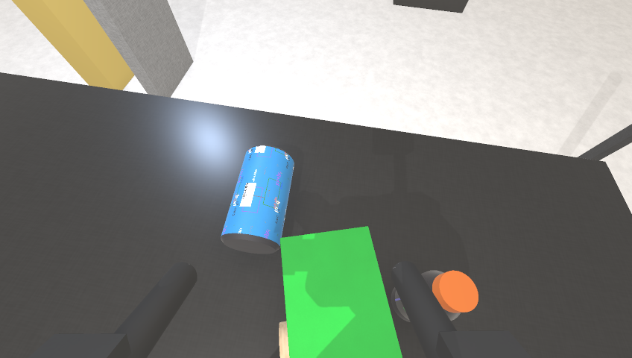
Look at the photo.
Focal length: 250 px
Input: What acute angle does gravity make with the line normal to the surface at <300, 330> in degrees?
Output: Approx. 0 deg
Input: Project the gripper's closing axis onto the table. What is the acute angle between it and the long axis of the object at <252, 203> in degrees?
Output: Approx. 84 deg
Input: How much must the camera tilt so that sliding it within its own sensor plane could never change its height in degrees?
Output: Approx. 30 deg
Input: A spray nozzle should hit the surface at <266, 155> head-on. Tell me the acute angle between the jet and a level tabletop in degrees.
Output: Approx. 86 deg
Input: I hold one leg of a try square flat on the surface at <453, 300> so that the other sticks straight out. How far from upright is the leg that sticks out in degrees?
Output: Approx. 0 deg
